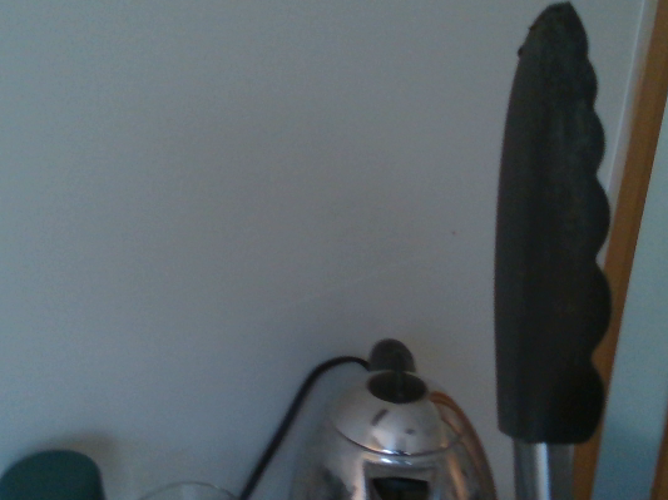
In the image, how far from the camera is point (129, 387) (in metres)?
0.525

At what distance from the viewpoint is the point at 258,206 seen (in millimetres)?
522

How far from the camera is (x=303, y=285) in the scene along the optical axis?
1.848 feet

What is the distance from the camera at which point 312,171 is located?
1.744 feet

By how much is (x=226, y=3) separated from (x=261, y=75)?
50 mm

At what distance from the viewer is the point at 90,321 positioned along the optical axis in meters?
0.496

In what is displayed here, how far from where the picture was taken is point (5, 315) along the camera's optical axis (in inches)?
18.44

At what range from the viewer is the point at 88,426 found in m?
0.521

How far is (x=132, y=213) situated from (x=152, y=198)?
16 mm

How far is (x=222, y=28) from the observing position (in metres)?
0.467

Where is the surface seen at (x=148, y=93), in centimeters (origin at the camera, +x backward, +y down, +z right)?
(-46.1, -9.5, -11.2)

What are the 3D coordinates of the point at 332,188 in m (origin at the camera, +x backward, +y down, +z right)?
(-0.544, -0.044, -0.001)

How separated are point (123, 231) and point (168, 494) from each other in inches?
7.89

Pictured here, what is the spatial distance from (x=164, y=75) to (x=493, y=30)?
0.803 feet

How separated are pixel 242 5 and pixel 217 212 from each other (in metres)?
0.134

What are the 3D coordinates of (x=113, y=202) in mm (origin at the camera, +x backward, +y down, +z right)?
(-474, -30, -137)

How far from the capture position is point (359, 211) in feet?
1.844

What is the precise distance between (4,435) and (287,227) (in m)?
0.228
